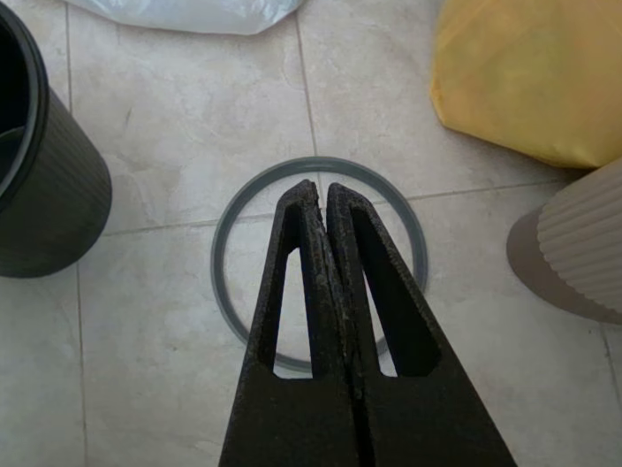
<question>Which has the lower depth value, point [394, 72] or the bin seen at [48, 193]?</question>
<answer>That would be the bin seen at [48, 193].</answer>
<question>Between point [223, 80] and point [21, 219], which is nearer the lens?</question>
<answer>I'd say point [21, 219].</answer>
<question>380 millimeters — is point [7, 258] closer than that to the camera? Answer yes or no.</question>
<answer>No.</answer>
